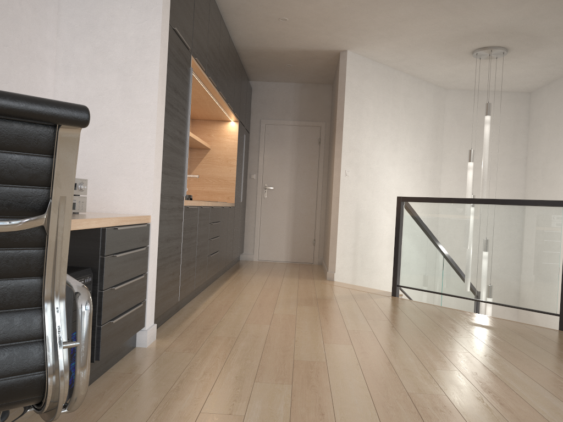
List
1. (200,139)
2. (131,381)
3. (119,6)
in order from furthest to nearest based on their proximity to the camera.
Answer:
(200,139) → (119,6) → (131,381)

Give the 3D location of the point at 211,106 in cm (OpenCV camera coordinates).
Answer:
(-75, -112, 523)

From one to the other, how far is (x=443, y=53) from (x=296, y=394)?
15.3ft

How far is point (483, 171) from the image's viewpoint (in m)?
5.33

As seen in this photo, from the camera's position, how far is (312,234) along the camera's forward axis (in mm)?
7301

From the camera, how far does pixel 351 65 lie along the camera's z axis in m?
5.73

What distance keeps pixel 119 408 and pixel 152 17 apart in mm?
2053

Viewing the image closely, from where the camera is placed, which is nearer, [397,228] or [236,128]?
[397,228]

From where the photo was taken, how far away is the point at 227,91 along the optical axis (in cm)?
515

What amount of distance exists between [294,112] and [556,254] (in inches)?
173

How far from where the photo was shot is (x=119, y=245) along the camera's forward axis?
2313 millimetres

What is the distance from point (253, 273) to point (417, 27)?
10.8 ft

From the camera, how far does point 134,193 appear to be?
9.09 ft

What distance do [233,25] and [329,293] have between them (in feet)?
9.63

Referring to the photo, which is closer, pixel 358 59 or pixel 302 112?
pixel 358 59

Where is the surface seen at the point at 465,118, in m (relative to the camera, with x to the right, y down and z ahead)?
(2.71, -1.36, 7.19)

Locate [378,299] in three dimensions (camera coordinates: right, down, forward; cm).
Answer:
(93, 85, 465)

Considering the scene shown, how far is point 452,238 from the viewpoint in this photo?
445 centimetres

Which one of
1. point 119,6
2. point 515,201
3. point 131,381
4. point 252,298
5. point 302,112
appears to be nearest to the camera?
point 131,381

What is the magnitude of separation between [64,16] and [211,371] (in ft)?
7.02

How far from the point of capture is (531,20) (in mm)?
4543

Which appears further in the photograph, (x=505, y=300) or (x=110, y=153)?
(x=505, y=300)

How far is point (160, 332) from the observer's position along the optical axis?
10.2ft
